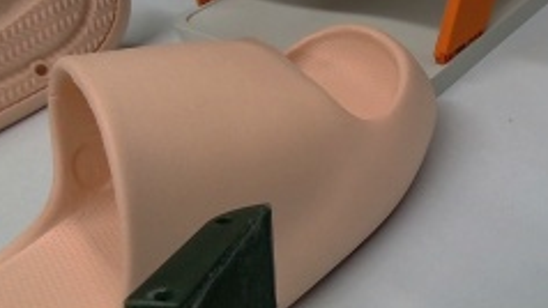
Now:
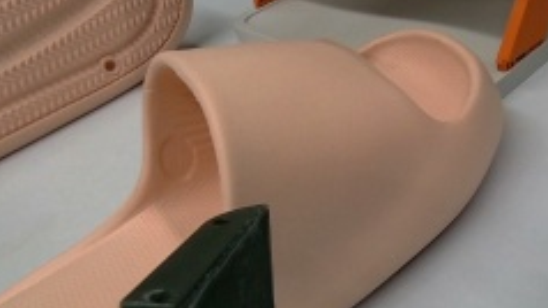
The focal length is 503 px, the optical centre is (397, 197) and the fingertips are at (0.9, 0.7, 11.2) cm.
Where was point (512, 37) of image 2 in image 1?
[448, 30]
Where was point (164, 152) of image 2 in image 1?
[78, 162]
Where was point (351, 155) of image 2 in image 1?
[264, 159]
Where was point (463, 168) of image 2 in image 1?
[391, 167]
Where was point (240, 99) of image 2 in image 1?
[139, 105]
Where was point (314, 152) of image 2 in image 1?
[222, 158]
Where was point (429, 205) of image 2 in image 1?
[355, 206]
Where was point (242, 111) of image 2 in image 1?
[141, 117]
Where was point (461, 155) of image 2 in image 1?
[388, 153]
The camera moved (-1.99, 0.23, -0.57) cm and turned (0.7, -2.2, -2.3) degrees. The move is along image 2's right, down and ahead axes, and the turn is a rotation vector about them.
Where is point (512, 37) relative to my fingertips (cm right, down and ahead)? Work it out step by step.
Same point in image 1: (448, 30)
Lens distortion: small
Corrected for the turn = (448, 30) rotated by (-0.7, 2.2, 2.3) degrees = (474, 39)
Shift in x = 474 − 512 = -38 px
Pixels from centre = 474 − 397 = 77 px
Depth = (focal length × move right − pixels from centre × move ahead) / shift = (503 × (-1.99) − 77 × (-0.57)) / (-38) = (-1000.97 − (-43.89)) / (-38) = -957.08 / (-38) = 25.2 cm
Right of the camera = (x − centre x) × depth / focal length = (512 − 397) × 25.2 / 503 = 5.8 cm
Down from the camera = (y − centre y) × depth / focal length = (37 − 197) × 25.2 / 503 = -8.0 cm
Offset = (right, down, depth) − fingertips = (5.8, -8.0, 25.2) − (0.9, 0.7, 11.2) = (4.9, -8.7, 14.0) cm
Between the fingers? no
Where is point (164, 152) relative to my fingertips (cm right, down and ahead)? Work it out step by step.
Same point in image 1: (78, 162)
Lens distortion: small
Corrected for the turn = (78, 162) rotated by (-0.7, 2.2, 2.3) degrees = (106, 157)
Shift in x = 106 − 164 = -58 px
Pixels from centre = 106 − 397 = -291 px
Depth = (focal length × move right − pixels from centre × move ahead) / shift = (503 × (-1.99) − (-291) × (-0.57)) / (-58) = (-1000.97 − 165.87) / (-58) = -1166.84 / (-58) = 20.1 cm
Right of the camera = (x − centre x) × depth / focal length = (164 − 397) × 20.1 / 503 = -9.3 cm
Down from the camera = (y − centre y) × depth / focal length = (152 − 197) × 20.1 / 503 = -1.8 cm
Offset = (right, down, depth) − fingertips = (-9.3, -1.8, 20.1) − (0.9, 0.7, 11.2) = (-10.2, -2.5, 8.9) cm
Between the fingers? no
